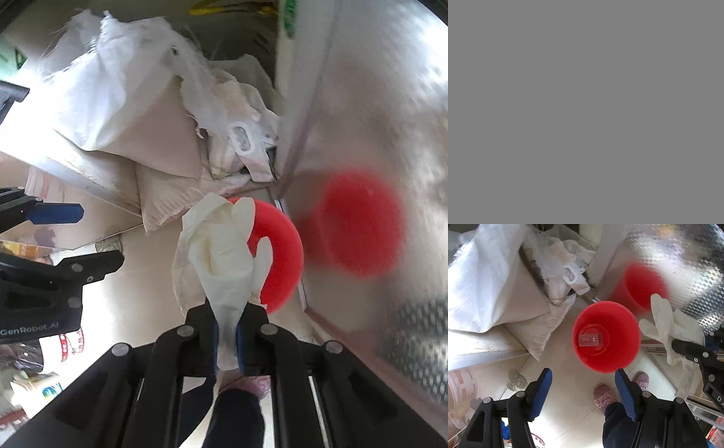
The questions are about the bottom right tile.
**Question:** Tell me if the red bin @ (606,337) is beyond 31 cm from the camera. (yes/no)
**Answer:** yes

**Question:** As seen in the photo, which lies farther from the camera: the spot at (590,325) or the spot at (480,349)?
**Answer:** spot at (590,325)

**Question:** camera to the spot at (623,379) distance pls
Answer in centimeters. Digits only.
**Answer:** 9.3

